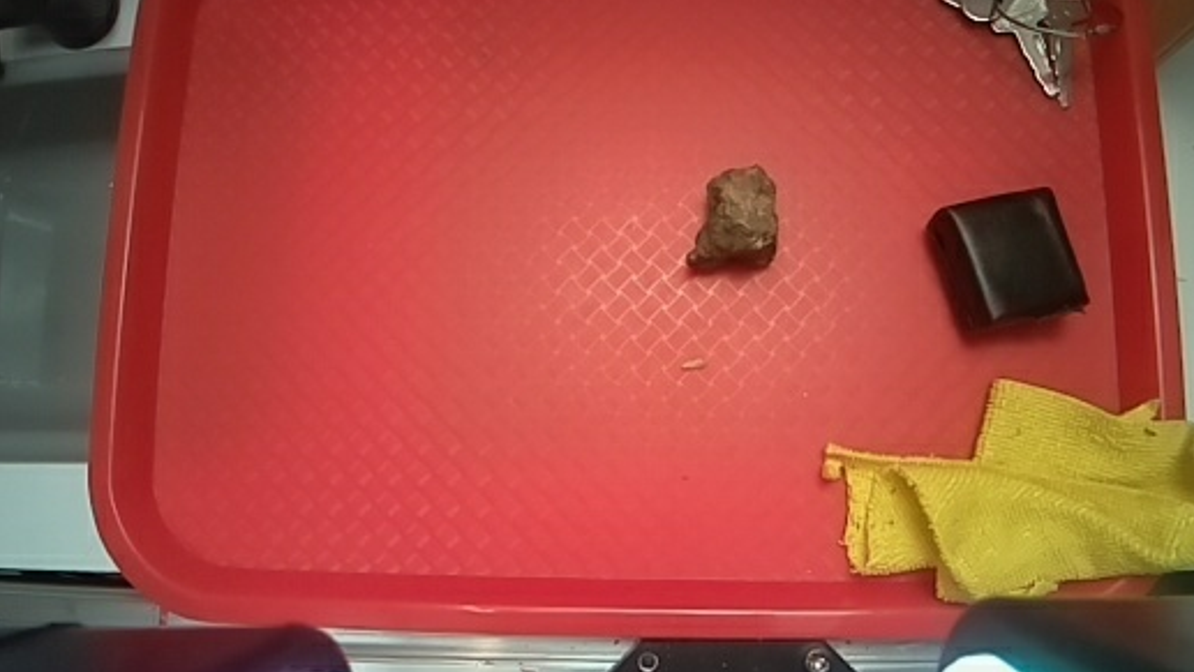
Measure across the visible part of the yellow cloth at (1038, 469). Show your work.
True size ≈ 7.6 cm
Edge pixels: (1023, 385), (1059, 585)
Apparent size = √((1059 − 1023)² + (585 − 385)²) = 203 px
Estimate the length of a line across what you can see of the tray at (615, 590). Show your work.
True size ≈ 41.1 cm
Edge pixels: (109, 252), (1169, 252)
Apparent size = 1169 − 109 = 1060 px
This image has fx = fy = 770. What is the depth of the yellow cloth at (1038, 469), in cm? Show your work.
Distance = focal length × true size ÷ apparent size = 770 × 7.6 ÷ 203 = 28.8 cm
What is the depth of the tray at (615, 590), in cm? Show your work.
Distance = focal length × true size ÷ apparent size = 770 × 41.1 ÷ 1060 = 29.9 cm
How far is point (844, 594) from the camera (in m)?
0.28
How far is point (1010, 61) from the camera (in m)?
0.31
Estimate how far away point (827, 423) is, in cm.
29.8
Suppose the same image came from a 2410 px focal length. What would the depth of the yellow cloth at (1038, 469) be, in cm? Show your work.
Distance = focal length × true size ÷ apparent size = 2410 × 7.6 ÷ 203 = 90.2 cm
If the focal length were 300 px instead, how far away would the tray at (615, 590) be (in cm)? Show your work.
Distance = focal length × true size ÷ apparent size = 300 × 41.1 ÷ 1060 = 11.6 cm
